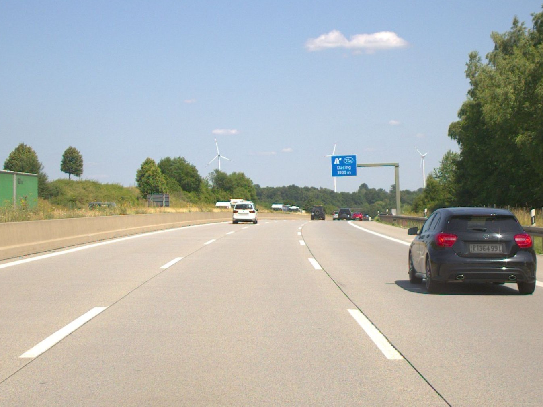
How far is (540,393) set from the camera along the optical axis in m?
11.1

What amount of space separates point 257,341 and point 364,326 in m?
2.37

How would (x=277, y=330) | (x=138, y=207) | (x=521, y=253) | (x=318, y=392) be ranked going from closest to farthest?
(x=318, y=392)
(x=277, y=330)
(x=521, y=253)
(x=138, y=207)

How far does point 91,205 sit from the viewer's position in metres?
55.4

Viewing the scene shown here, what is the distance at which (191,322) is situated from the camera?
16.9 metres

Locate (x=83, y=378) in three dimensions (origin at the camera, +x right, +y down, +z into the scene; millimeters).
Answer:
(-1591, 1473, 11623)

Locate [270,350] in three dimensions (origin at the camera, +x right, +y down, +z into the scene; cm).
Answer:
(-1, 148, 1397)

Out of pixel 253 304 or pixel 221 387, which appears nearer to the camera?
pixel 221 387

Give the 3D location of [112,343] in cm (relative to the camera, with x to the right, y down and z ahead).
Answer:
(-166, 145, 1434)

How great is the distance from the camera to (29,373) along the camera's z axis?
1189 cm

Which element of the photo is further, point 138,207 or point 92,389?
point 138,207

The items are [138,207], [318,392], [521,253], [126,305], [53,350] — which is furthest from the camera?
[138,207]

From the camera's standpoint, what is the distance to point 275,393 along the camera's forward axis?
428 inches

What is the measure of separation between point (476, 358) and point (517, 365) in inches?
21.2

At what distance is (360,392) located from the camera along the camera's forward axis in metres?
10.9

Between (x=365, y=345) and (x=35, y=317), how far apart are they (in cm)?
491

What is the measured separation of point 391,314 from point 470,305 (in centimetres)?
247

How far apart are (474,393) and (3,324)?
7374 mm

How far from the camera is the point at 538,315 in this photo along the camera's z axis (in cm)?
1836

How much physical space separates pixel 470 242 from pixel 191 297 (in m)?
4.38

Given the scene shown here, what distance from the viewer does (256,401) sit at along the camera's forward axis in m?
10.4

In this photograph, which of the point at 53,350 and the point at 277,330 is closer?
the point at 53,350

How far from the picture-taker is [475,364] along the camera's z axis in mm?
13012
